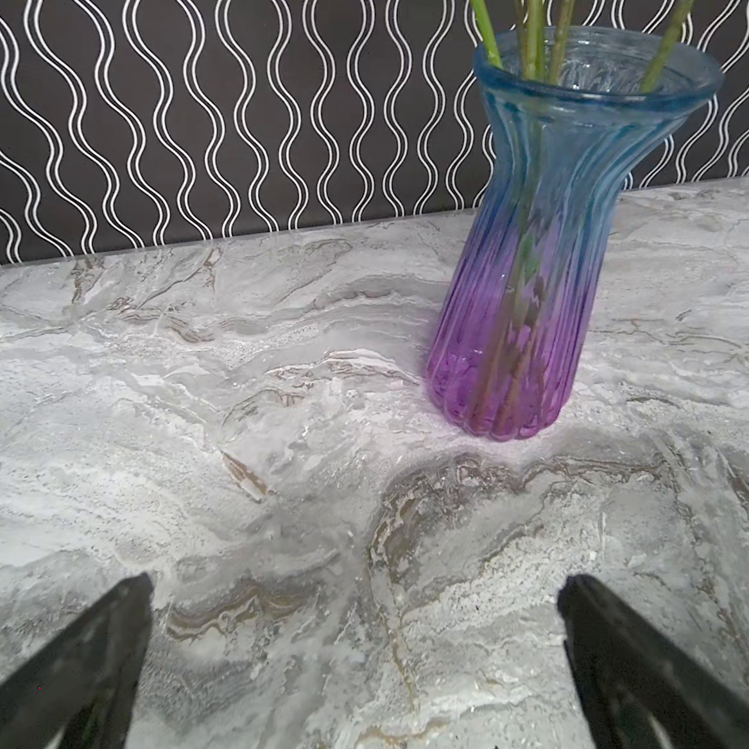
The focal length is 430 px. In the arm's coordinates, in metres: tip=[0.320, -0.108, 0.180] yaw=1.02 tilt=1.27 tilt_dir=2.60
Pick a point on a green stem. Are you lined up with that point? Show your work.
Green stem: pixel (659, 60)
Where the gripper would land, going straight down: (363, 737)
Gap right in the image ≈ 0.126 m
Gap up in the image ≈ 0.173 m
Image right, in the arm's axes = (cos(yaw), sin(yaw)) = (cos(1.02), sin(1.02)) = (0.523, 0.852)
Image up, in the arm's axes = (-sin(yaw), cos(yaw)) = (-0.852, 0.523)
Move = gap right × image right + gap up × image up = 0.126 × (0.523, 0.852) + 0.173 × (-0.852, 0.523) = (-0.081, 0.198) m
Goal = tip + move = (0.320, -0.108) + (-0.081, 0.198) = (0.239, 0.090) m
Distance to move = √((-0.081)² + 0.198²) = 0.214 m
Lined up (within 0.02 m)? 0.214 ≥ 0.02, so no
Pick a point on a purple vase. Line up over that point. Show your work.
Purple vase: pixel (577, 129)
Where the gripper would land, going straight down: (363, 737)
Gap right in the image ≈ 0.090 m
Gap up in the image ≈ 0.150 m
Image right, in the arm's axes = (cos(yaw), sin(yaw)) = (cos(1.02), sin(1.02)) = (0.523, 0.852)
Image up, in the arm's axes = (-sin(yaw), cos(yaw)) = (-0.852, 0.523)
Move = gap right × image right + gap up × image up = 0.090 × (0.523, 0.852) + 0.150 × (-0.852, 0.523) = (-0.081, 0.155) m
Goal = tip + move = (0.320, -0.108) + (-0.081, 0.155) = (0.239, 0.047) m
Distance to move = √((-0.081)² + 0.155²) = 0.175 m
Lined up to begin with (within 0.02 m)? 0.175 ≥ 0.02, so no
